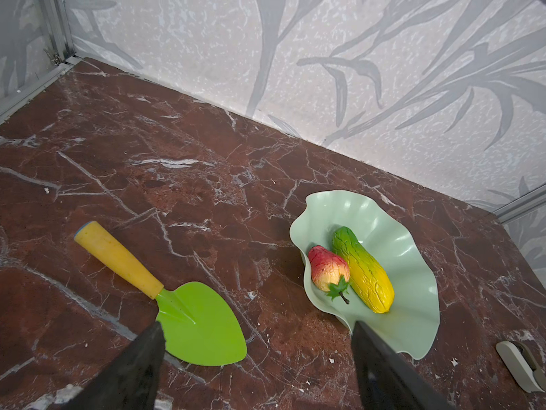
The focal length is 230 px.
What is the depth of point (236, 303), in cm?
28.6
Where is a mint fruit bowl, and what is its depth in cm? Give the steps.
Position in the image: (407, 326)
Opposite edges: (295, 219), (439, 319)
Size in the image = √((439 − 295)² + (319 − 219)²) = 175 px
Actual size ≈ 22.4 cm
Distance = focal length × actual size / size in the image = 230 × 22.4 / 175 = 29.4 cm
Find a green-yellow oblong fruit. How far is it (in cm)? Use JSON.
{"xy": [371, 282], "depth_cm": 32.3}
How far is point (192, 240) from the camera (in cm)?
31.1
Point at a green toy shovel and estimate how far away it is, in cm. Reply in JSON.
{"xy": [202, 332], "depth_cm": 25.2}
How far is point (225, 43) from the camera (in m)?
0.45
